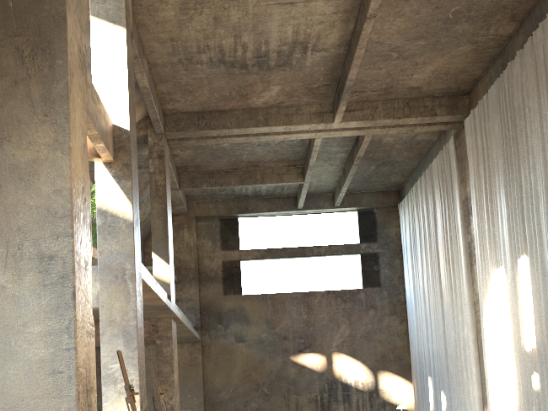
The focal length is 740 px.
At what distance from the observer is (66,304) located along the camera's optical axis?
16.4 feet

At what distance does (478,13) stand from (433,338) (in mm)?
11210

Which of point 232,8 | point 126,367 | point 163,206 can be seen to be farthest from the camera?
point 163,206

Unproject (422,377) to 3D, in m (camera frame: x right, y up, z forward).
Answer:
(5.18, -5.96, 25.56)

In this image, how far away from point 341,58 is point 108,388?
9963 mm

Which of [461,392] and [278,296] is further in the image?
[278,296]

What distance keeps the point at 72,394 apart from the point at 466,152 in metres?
17.7

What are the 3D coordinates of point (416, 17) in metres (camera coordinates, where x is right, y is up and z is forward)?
(2.93, 3.83, 16.42)

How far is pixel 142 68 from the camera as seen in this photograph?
16.4 m

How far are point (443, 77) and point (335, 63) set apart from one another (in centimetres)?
307

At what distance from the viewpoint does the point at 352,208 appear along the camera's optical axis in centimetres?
2950

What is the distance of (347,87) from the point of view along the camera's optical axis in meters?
18.2

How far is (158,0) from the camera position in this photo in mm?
14892

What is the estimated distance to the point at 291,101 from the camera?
797 inches

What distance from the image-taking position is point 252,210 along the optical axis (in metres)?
29.2

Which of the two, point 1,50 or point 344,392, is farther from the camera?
point 344,392

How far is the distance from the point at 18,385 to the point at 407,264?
23.7 meters

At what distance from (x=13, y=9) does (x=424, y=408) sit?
74.4 ft

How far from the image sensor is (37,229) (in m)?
5.12

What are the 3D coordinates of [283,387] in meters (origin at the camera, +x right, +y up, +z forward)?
(0.40, -6.96, 27.86)

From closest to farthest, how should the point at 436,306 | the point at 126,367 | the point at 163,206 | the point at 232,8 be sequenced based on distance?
the point at 126,367
the point at 232,8
the point at 163,206
the point at 436,306

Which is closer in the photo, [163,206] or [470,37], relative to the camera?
[470,37]

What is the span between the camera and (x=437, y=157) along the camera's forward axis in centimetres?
2349
